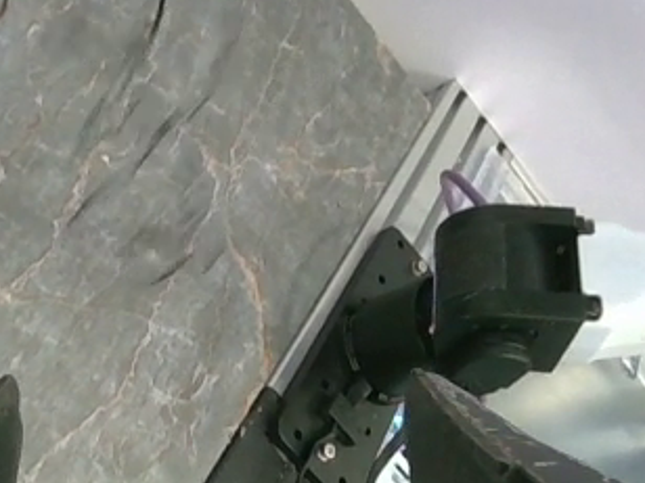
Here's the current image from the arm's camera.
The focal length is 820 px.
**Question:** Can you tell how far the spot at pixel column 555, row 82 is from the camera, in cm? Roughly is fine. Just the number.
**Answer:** 70

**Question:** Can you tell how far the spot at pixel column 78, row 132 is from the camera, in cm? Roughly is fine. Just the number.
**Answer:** 43

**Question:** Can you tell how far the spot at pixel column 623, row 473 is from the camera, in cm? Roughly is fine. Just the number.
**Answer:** 70

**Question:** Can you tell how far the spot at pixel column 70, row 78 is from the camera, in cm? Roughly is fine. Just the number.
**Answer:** 44

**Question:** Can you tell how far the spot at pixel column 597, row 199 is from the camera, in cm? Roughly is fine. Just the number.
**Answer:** 75

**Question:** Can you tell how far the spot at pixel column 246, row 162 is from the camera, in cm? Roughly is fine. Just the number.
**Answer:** 51

